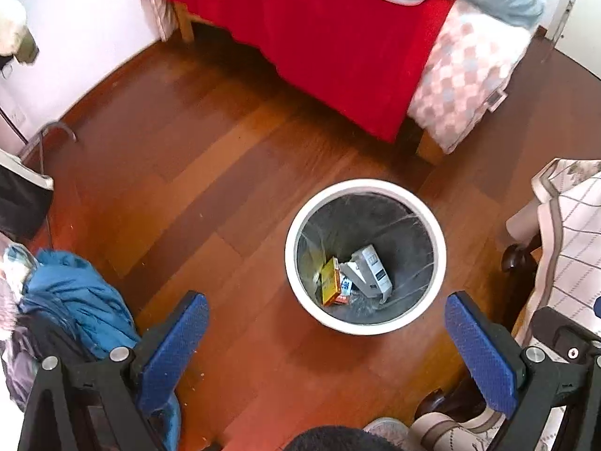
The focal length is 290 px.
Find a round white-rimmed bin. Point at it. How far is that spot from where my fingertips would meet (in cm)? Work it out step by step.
Where the fingertips would meet: pixel (324, 283), depth ~ 13.1 cm
Round white-rimmed bin: pixel (350, 215), depth ~ 51.7 cm
Forward = object depth - fingertip depth = 51.7 - 13.1 = 38.6 cm
Right of the fingertips ~ 4.6 cm
Down from the fingertips ~ -2.2 cm
Total distance = sqrt(forward**2 + right**2 + down**2) = sqrt(38.6**2 + 4.6**2 + (-2.2)**2) = 38.9 cm
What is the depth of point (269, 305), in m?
0.622
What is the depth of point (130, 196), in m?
0.754
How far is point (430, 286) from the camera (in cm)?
39.1
